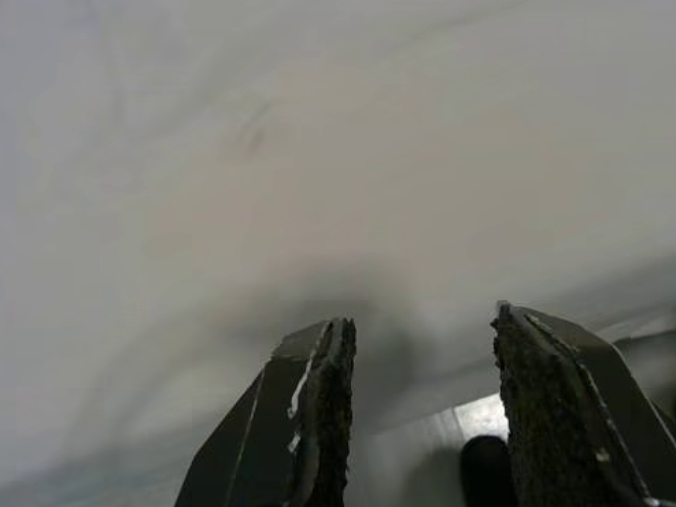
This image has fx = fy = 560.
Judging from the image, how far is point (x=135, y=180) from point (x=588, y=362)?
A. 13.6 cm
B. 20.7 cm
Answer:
B. 20.7 cm
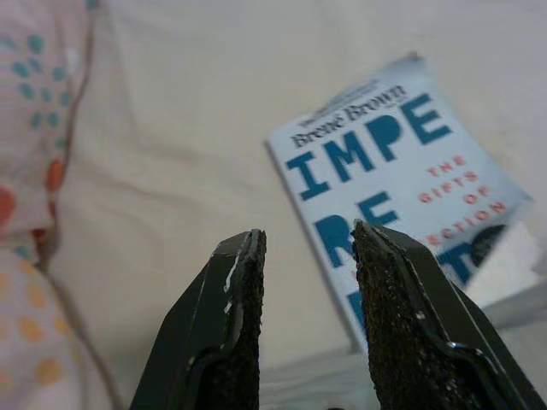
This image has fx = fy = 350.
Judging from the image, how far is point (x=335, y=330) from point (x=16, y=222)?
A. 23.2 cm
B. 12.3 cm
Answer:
A. 23.2 cm
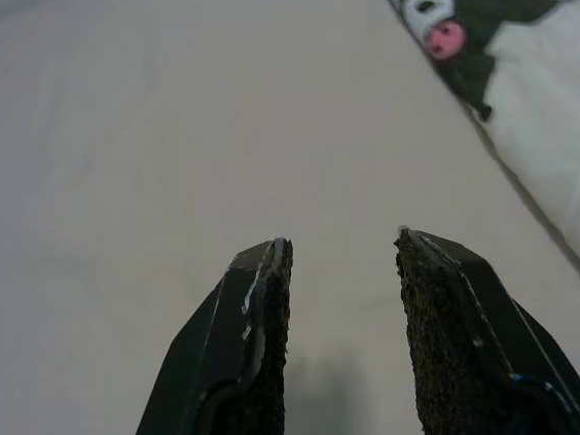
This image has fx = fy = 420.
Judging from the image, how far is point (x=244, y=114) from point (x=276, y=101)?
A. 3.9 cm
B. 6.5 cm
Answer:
A. 3.9 cm
